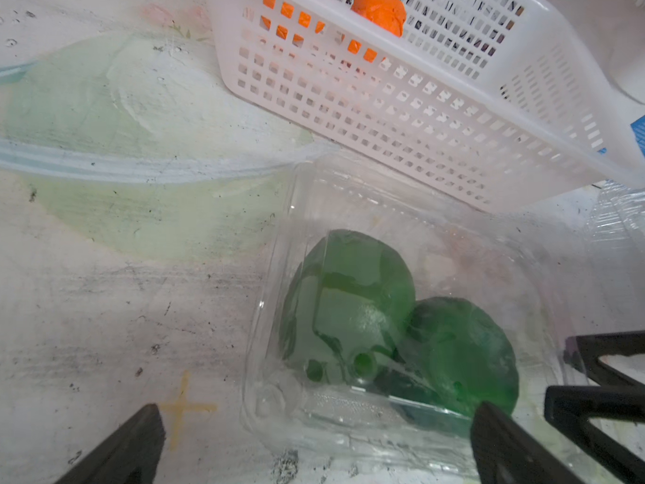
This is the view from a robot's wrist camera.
Distance from point (x=497, y=205) to point (x=512, y=240) (millimeters)? Roughly is fine. -> around 39mm
Distance from point (x=440, y=102) to point (x=629, y=89) (millimeters)? Roughly is fine. -> around 251mm
Distance from point (x=211, y=46) to point (x=22, y=0) (millimeters)? Roughly is fine. -> around 125mm
Is point (x=629, y=89) less than 800mm away from where the picture was taken? -> yes
Is point (x=512, y=240) nearer to the camera than point (x=440, y=102), or the other way round? -> point (x=440, y=102)
How far off is point (x=211, y=46) from whoever took this picture (millimeters)? Roughly is fine. -> around 267mm
Could you estimate how far point (x=342, y=168) is from the camera (millimeters)? Roughly is fine. -> around 257mm
